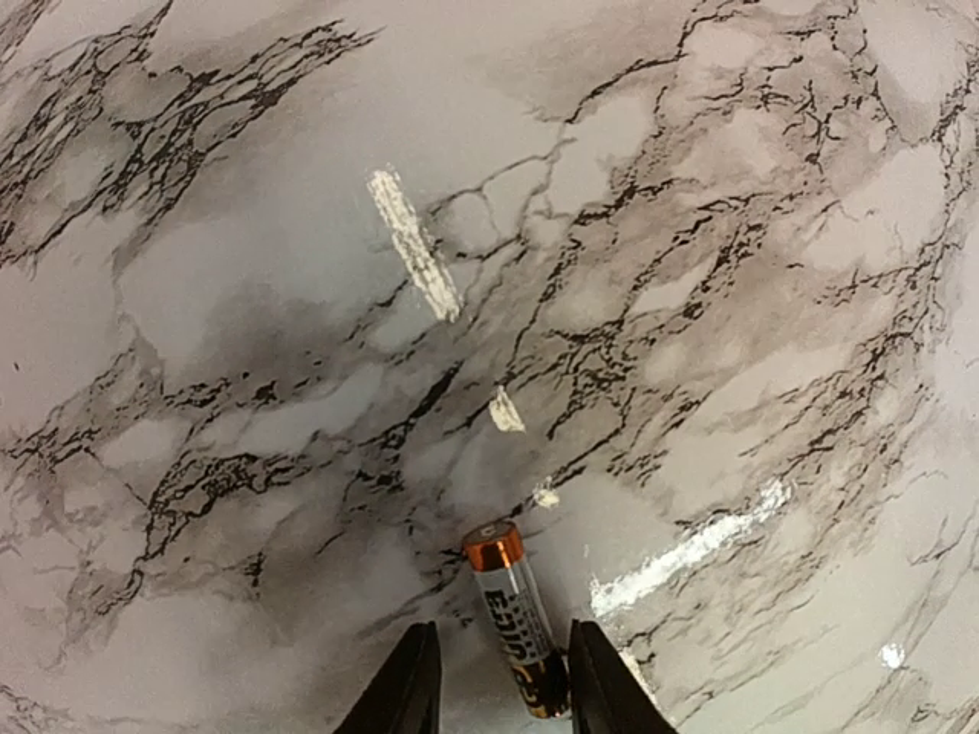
gripper-frame vertical shift to the small gold-ended battery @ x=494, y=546: Up 2.2 centimetres.
camera-to-small gold-ended battery distance: 9.0 centimetres.
gripper lateral delta to the small gold-ended battery: Left 0.2 centimetres.
